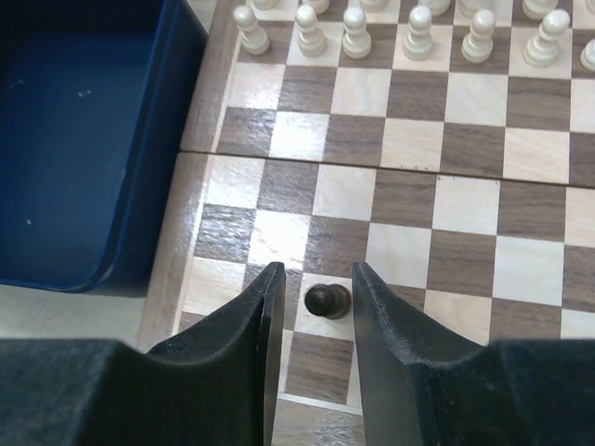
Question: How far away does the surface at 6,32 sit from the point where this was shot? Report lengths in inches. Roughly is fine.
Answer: 13 inches

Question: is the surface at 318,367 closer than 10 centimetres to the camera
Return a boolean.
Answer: false

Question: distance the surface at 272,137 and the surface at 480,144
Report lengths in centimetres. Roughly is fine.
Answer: 11 centimetres

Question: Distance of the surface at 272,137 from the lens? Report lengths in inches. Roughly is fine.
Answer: 9 inches

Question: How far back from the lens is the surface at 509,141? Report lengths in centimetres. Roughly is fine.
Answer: 20 centimetres

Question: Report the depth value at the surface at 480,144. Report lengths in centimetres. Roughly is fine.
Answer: 20 centimetres

